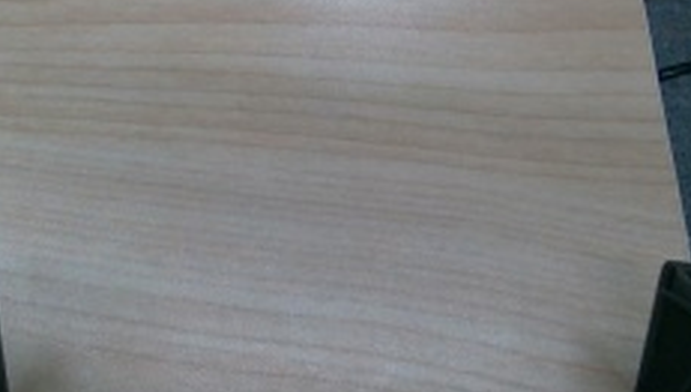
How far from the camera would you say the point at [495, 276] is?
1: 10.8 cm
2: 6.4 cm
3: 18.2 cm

1

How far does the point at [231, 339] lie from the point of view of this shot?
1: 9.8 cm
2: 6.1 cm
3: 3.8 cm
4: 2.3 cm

1

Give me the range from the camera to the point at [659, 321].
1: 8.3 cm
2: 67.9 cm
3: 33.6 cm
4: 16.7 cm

1

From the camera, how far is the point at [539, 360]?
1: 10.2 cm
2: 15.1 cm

1

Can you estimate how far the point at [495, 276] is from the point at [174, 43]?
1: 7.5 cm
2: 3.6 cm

1

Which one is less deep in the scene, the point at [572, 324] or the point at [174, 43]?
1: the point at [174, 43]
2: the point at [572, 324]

2

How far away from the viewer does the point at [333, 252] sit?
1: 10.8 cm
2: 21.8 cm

1

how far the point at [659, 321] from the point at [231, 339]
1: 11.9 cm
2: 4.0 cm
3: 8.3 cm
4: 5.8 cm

4

